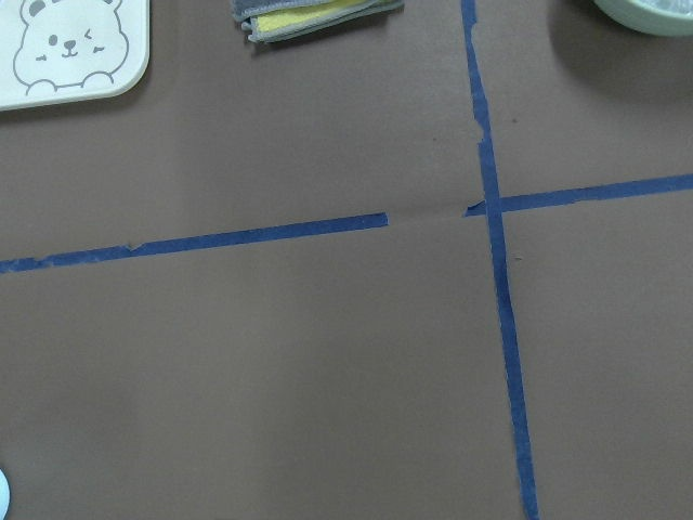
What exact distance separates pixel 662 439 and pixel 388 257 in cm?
20.6

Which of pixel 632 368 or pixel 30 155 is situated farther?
pixel 30 155

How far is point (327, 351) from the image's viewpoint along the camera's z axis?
0.348m

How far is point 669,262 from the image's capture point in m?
0.320

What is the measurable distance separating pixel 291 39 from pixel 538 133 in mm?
192

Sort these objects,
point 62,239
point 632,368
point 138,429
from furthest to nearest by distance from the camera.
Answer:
point 62,239 > point 138,429 > point 632,368

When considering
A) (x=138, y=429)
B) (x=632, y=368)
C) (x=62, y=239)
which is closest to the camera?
(x=632, y=368)

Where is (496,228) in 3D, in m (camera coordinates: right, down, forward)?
(0.101, -0.021, 0.339)

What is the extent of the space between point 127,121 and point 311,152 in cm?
15.0

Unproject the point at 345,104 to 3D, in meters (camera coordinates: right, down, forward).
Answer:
(-0.001, -0.112, 0.363)

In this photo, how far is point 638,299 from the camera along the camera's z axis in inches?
12.65

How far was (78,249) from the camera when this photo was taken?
1.260 ft

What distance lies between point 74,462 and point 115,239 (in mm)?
167

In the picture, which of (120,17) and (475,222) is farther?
(120,17)

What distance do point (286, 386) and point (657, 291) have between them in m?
0.253

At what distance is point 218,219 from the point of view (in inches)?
14.55

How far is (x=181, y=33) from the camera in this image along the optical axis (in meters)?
0.389

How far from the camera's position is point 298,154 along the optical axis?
14.36 inches

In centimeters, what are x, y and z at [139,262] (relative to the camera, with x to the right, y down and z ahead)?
(-15.7, 0.3, 37.6)

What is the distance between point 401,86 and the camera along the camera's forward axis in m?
0.358

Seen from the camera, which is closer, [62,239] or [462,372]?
[462,372]

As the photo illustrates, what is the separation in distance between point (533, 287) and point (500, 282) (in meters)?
0.021

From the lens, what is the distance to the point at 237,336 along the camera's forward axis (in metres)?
0.359
